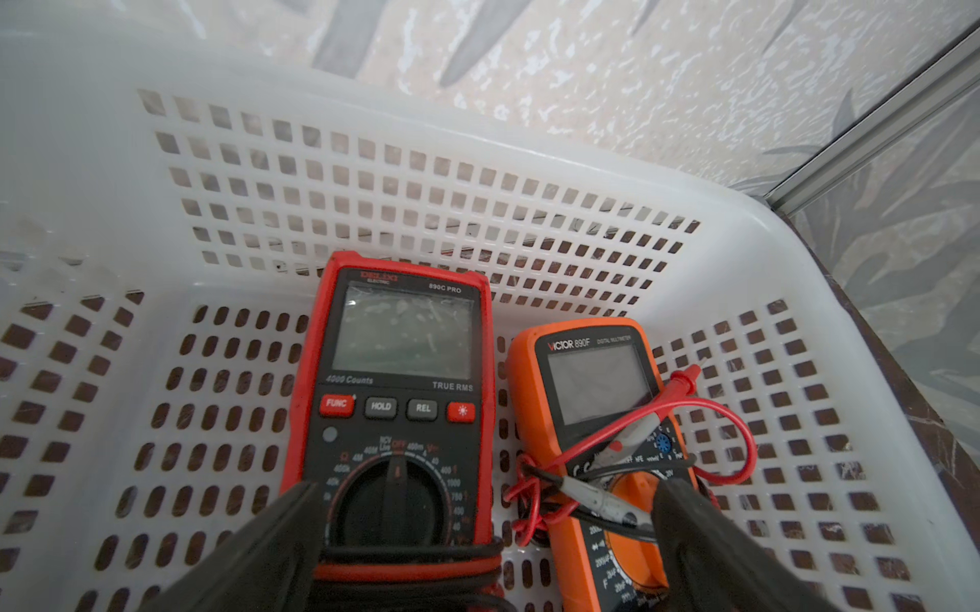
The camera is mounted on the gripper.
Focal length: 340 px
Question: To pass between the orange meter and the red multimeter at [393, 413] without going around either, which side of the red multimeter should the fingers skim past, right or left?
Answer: Right.

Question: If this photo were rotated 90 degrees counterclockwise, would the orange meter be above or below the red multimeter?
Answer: Above.

